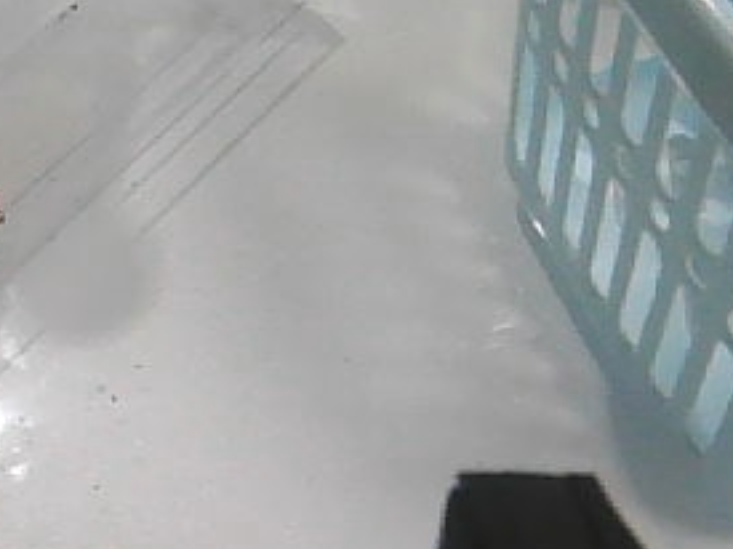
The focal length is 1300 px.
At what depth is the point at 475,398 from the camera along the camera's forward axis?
0.426 metres

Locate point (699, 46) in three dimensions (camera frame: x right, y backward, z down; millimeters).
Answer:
(66, -269, -45)

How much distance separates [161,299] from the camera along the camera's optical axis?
1.443ft

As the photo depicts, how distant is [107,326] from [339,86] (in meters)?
0.138

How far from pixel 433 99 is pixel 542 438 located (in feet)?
0.479

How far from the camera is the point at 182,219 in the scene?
0.460 m

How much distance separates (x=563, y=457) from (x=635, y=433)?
0.98 inches

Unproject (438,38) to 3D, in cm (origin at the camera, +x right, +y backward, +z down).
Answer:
(2.8, -52.0, -9.3)

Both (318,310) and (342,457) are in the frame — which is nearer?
(342,457)

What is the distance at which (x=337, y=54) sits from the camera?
0.513m

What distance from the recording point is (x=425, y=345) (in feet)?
1.432

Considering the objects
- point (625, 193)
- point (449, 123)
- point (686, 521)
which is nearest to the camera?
point (625, 193)

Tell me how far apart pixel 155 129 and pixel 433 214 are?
4.28 inches

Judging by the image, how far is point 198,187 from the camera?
18.49 inches

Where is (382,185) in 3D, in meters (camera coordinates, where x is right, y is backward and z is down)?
(0.006, -0.475, -0.032)

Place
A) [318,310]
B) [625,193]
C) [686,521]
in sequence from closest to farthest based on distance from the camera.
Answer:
[625,193]
[686,521]
[318,310]

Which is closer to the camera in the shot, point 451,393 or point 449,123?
point 451,393

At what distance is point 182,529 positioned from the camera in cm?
39.1

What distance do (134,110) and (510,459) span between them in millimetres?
194

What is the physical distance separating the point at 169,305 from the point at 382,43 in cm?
14.8

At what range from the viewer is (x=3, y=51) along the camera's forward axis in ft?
1.652

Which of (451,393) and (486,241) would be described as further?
(486,241)

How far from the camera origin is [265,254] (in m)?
0.454
